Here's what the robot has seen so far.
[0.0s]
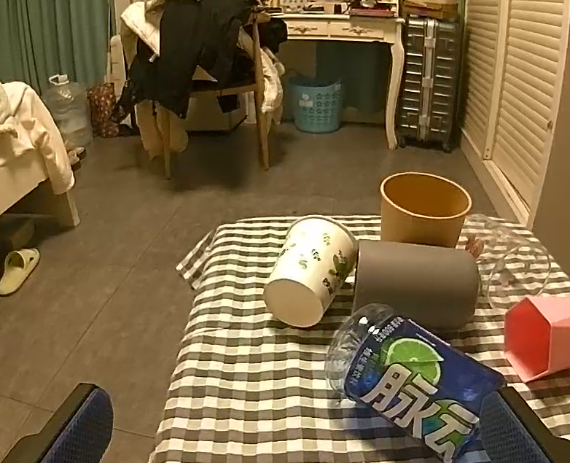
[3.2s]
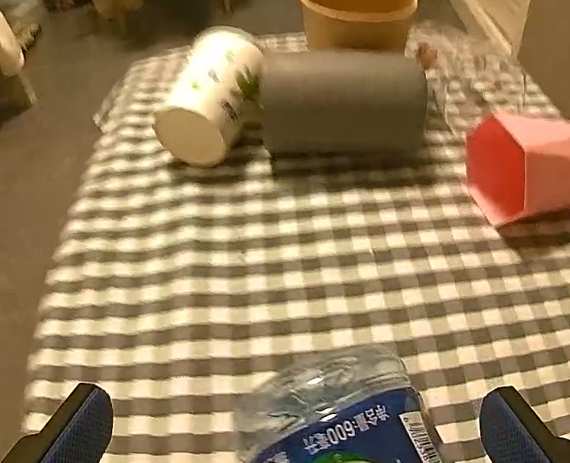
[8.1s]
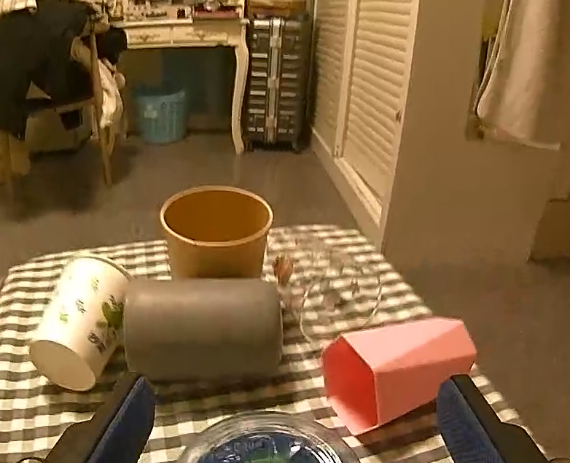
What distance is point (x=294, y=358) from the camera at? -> approx. 0.33 m
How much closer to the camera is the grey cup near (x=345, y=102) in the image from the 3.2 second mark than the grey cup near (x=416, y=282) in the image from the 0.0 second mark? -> 0.08 m
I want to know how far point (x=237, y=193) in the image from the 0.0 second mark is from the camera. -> approx. 1.86 m
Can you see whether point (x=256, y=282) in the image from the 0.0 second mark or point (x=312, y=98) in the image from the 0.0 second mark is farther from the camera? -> point (x=312, y=98) in the image from the 0.0 second mark
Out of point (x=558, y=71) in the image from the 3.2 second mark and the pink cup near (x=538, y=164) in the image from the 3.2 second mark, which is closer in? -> the pink cup near (x=538, y=164) in the image from the 3.2 second mark
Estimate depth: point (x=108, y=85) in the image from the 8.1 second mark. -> approx. 1.70 m
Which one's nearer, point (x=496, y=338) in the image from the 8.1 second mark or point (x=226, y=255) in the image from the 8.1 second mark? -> point (x=226, y=255) in the image from the 8.1 second mark
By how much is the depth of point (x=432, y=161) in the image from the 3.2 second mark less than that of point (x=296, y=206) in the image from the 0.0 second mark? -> 1.45 m
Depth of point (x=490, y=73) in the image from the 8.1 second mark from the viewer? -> approx. 1.14 m
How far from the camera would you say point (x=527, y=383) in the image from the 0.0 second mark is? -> approx. 0.31 m
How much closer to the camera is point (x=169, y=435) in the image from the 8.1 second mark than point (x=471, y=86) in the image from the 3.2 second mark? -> 0.10 m
